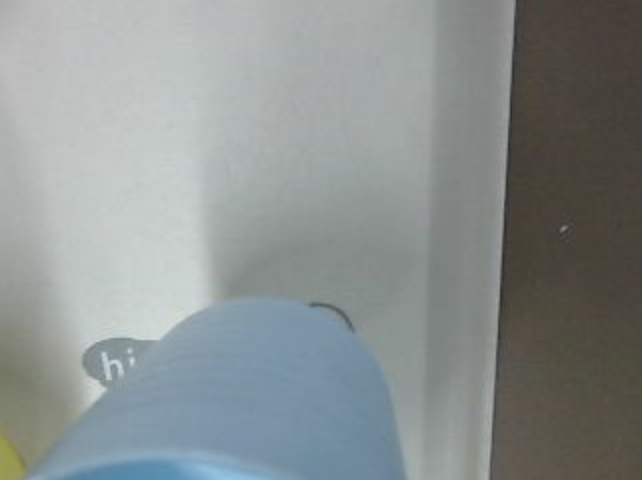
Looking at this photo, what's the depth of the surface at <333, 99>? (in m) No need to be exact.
0.28 metres
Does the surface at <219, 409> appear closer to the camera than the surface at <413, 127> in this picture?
yes
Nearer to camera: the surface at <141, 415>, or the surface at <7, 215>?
the surface at <141, 415>
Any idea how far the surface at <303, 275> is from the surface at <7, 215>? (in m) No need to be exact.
0.09 metres
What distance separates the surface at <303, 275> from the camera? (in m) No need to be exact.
0.29 metres
